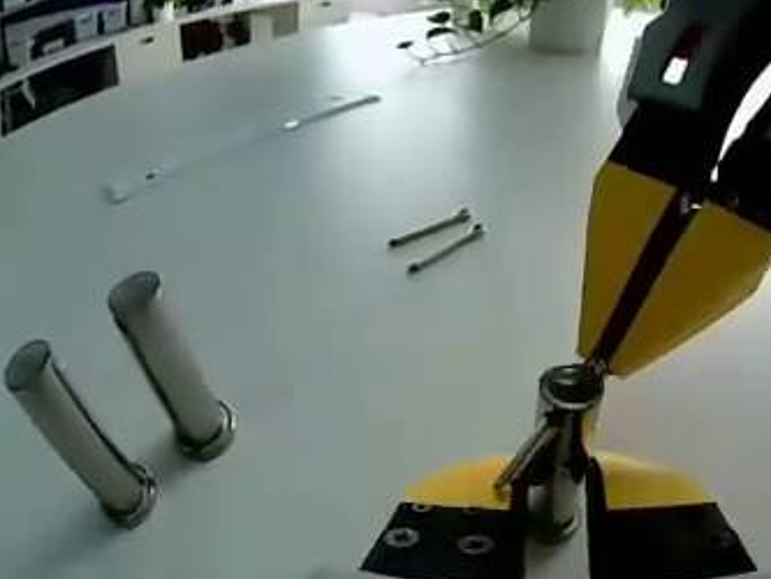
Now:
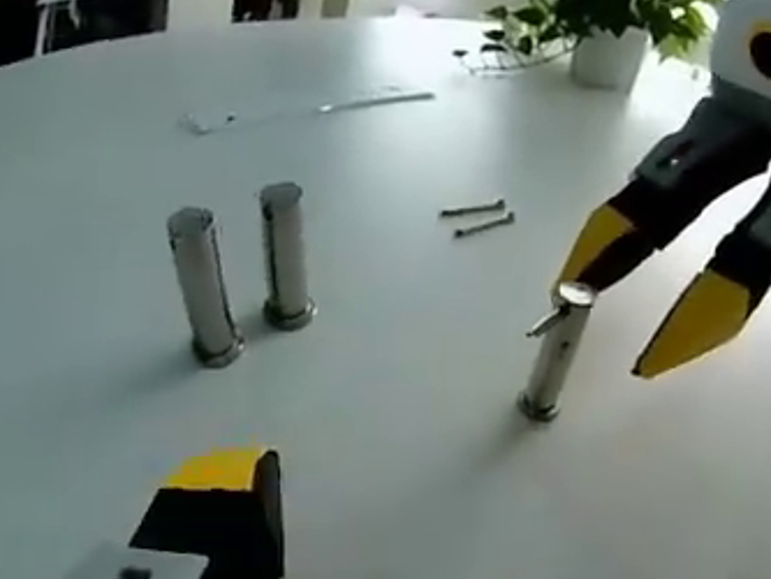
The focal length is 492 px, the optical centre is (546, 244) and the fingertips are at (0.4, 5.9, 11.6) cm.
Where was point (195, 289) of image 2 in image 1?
[66, 442]
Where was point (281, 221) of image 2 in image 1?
[143, 326]
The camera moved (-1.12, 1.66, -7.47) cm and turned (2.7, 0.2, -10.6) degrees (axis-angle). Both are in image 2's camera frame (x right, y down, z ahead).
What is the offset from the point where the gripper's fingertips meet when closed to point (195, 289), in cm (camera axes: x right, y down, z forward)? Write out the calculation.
Match in image 1: (66, 442)
Lens distortion: too large to triangulate
Depth by eye: about 15.2 cm
Right of the camera: about -13.4 cm
Down from the camera: about 1.7 cm
From the fingertips = (right, down, depth) - fingertips = (-13.4, 1.7, 15.2) - (0.4, 5.9, 11.6) = (-13.8, -4.2, 3.6) cm
Between the fingers? no
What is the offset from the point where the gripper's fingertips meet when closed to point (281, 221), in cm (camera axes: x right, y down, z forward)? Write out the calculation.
Match in image 1: (143, 326)
Lens distortion: too large to triangulate
Depth by eye: about 17.5 cm
Right of the camera: about -10.6 cm
Down from the camera: about -0.9 cm
From the fingertips = (right, down, depth) - fingertips = (-10.6, -0.9, 17.5) - (0.4, 5.9, 11.6) = (-11.0, -6.8, 5.9) cm
Between the fingers? no
